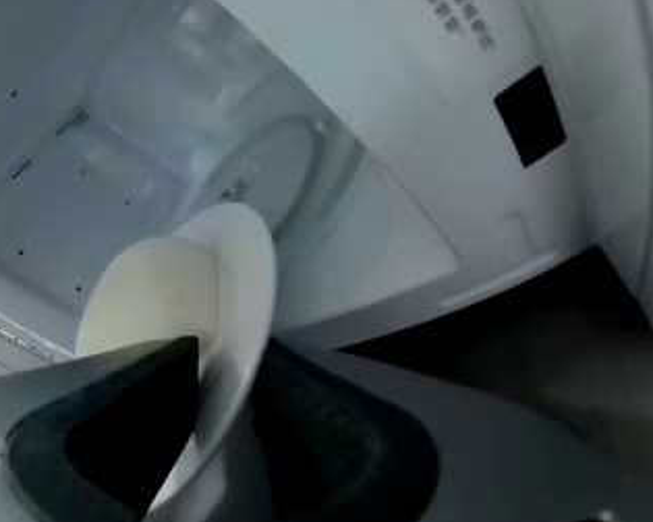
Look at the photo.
does the spot at <210, 100> exceed 0.2 m in distance from the camera
Answer yes or no.
Answer: Yes.
Report the depth value at the spot at <131, 50>.
Answer: Roughly 0.235 m from the viewpoint.
Estimate how far the spot at <285, 137> lies from the spot at <131, 50> in the physical scene.
Answer: Roughly 0.209 m.
Who's closer to the camera, the spot at <226, 110> or the spot at <336, 274>?
Answer: It looks like the spot at <336, 274> is nearer.
How far back from the lens is the spot at <285, 137>?
Answer: I'd estimate 0.232 m.
Guess how far the spot at <81, 218> is from the lens.
Answer: That's 0.250 m.
